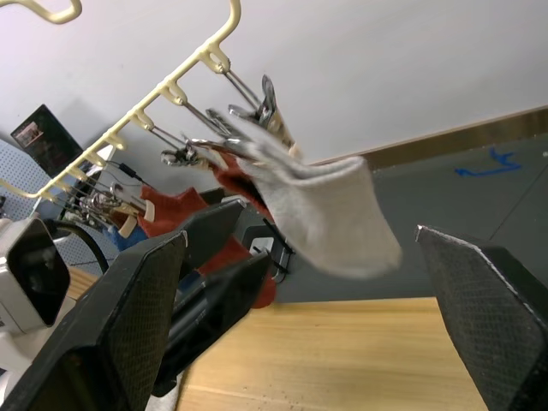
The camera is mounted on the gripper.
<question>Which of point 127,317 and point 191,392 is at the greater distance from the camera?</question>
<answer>point 191,392</answer>
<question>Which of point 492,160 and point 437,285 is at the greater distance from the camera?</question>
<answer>point 492,160</answer>
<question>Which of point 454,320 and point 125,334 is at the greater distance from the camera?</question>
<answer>point 454,320</answer>
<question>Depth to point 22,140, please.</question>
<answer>124.5 cm</answer>
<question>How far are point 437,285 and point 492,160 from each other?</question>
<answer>111.1 cm</answer>
